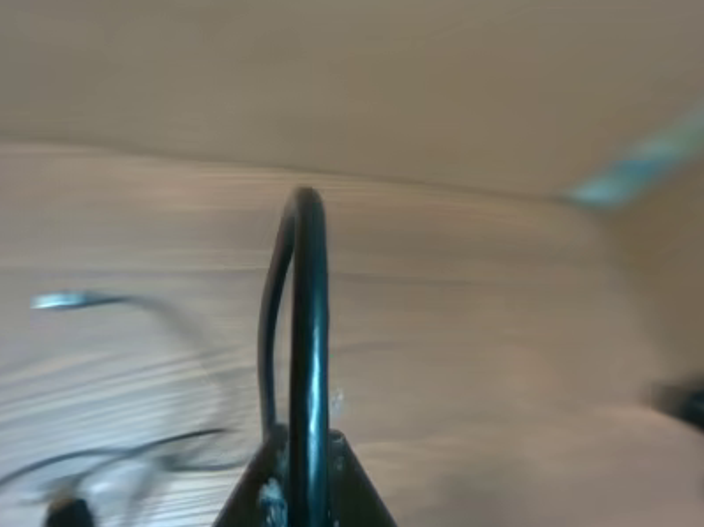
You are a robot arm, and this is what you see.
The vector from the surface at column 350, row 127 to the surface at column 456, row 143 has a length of 17.7 cm.
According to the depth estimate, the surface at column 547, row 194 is 104.7 cm from the camera.
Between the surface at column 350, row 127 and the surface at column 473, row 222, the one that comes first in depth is the surface at column 350, row 127.
